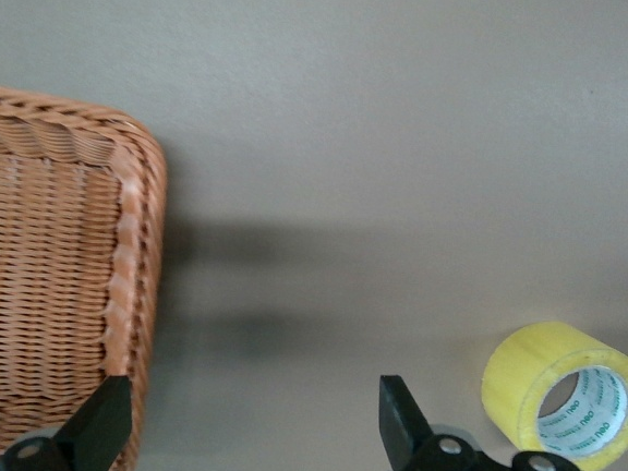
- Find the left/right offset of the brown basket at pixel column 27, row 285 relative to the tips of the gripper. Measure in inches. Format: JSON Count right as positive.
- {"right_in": -6.5}
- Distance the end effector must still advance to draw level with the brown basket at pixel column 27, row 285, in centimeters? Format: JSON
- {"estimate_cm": 12.6}
